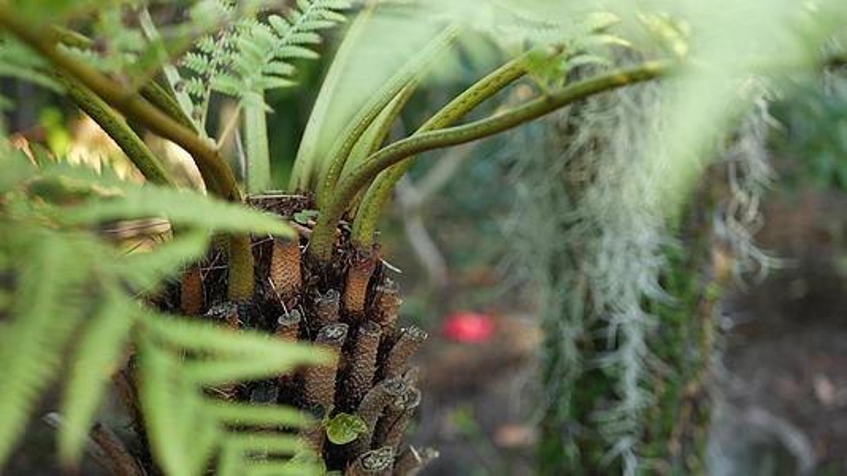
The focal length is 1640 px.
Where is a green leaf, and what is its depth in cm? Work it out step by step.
Location: (178, 211)
Opposite edges: (68, 210), (292, 230)
Size in pixels = √((292 − 68)² + (230 − 210)²) = 225 px
True size ≈ 10.6 cm
Distance = focal length × true size / size in pixels = 1640 × 10.6 / 225 = 77.3 cm
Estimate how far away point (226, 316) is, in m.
0.982
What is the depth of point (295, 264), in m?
1.008
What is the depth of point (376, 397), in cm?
101.9
